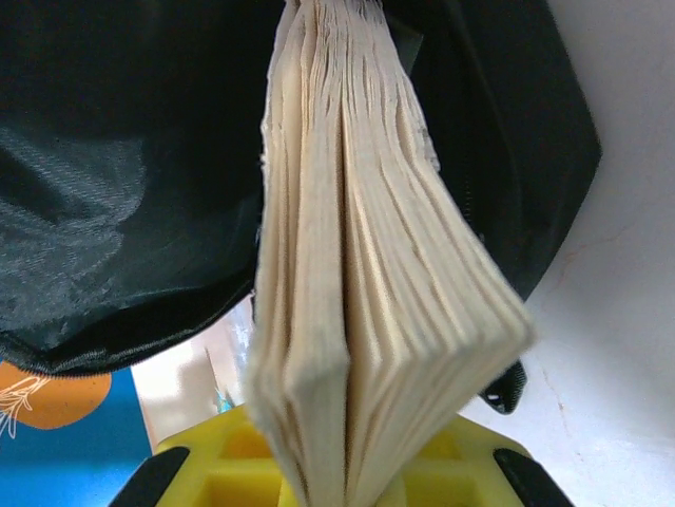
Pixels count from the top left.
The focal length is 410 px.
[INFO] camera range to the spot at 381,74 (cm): 6.6
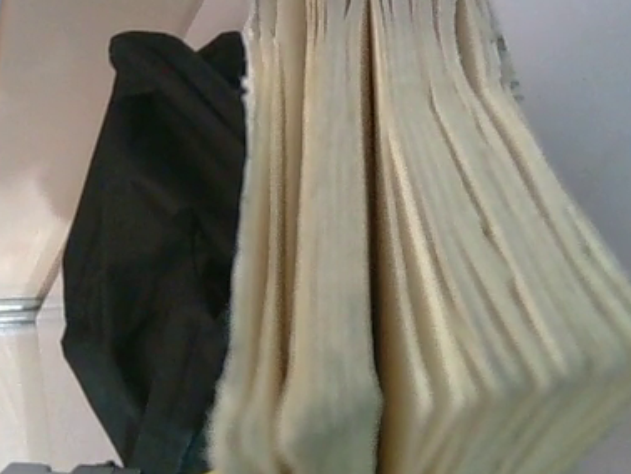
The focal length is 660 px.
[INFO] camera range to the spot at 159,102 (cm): 38.2
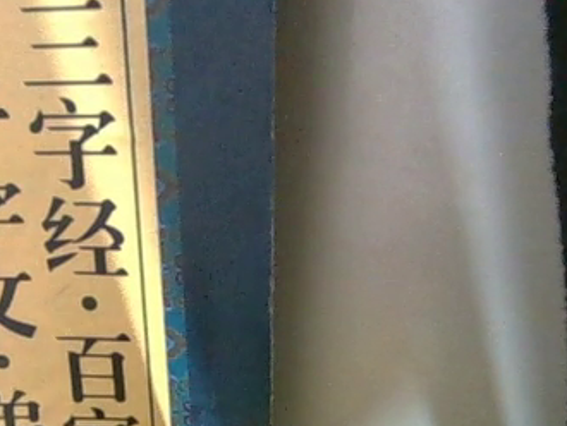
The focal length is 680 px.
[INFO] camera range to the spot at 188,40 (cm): 6.8
